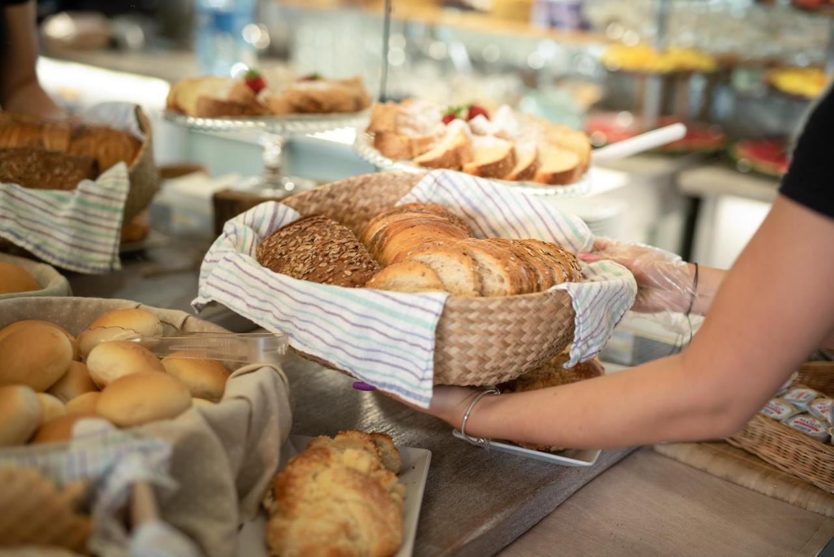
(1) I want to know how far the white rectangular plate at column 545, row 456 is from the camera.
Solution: ~1204 mm
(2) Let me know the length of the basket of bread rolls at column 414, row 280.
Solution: ~395 mm
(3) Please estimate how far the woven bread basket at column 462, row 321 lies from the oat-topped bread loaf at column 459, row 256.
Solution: ~78 mm
